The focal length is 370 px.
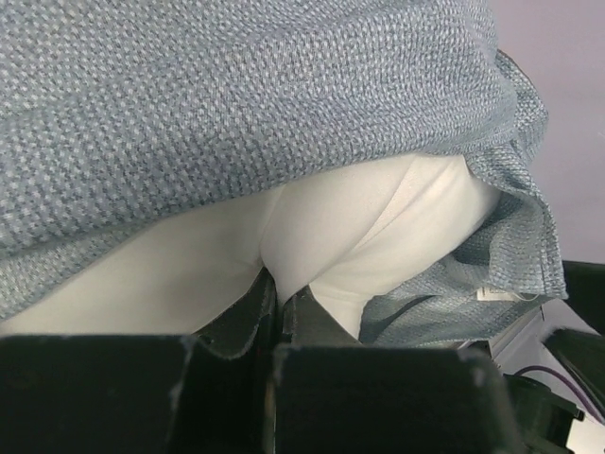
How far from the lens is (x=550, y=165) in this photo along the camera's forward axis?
23.45 inches

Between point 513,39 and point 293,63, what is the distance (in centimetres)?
63.4

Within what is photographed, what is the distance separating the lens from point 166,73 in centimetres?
9.0

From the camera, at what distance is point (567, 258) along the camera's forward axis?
625 millimetres

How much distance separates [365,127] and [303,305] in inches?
2.15

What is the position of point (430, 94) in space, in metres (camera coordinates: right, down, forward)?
(0.043, -0.045, 0.123)

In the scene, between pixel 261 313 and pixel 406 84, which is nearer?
pixel 261 313

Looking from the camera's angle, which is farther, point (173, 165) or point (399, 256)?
point (399, 256)

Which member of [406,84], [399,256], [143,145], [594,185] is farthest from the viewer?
[594,185]

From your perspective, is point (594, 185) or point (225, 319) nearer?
point (225, 319)

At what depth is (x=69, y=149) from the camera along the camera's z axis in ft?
0.278

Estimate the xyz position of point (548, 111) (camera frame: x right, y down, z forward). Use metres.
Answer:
(0.386, -0.184, 0.570)

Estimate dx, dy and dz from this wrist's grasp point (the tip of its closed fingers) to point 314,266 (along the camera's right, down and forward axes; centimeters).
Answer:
(1.0, -0.5, -2.5)

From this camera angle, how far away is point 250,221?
4.58 inches

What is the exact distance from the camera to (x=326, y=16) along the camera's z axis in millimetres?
101

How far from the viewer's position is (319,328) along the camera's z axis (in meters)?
0.085

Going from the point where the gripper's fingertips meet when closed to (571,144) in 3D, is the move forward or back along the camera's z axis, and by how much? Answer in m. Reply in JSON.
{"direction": "forward", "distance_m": 0.414}

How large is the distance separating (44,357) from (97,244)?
71 mm

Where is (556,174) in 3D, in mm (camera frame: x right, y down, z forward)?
(414, -89, 594)

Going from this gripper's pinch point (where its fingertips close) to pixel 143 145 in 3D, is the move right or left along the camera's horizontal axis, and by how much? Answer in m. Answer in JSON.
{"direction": "left", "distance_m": 0.032}

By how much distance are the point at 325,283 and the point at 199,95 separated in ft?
0.303

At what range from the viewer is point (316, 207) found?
0.120 metres

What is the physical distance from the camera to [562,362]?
18.1 centimetres

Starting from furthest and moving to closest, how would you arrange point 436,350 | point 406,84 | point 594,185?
1. point 594,185
2. point 406,84
3. point 436,350

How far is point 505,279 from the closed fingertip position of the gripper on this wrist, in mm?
116

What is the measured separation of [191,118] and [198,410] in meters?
0.070
